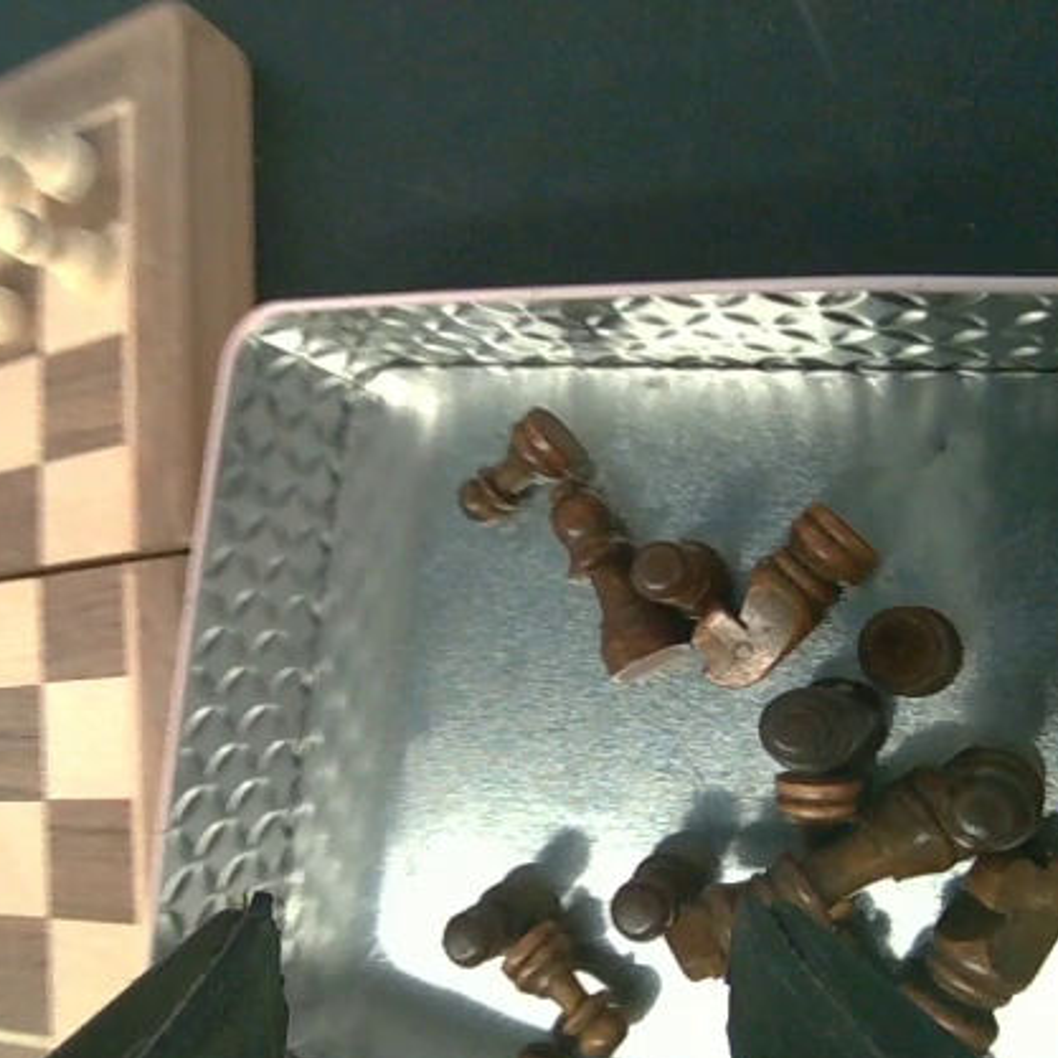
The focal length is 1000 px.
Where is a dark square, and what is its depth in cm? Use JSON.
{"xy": [6, 716], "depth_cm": 25.7}
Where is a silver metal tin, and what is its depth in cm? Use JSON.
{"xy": [404, 721], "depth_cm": 23.0}
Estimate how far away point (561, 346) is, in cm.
20.4
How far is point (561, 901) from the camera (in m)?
0.21
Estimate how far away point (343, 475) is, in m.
0.24
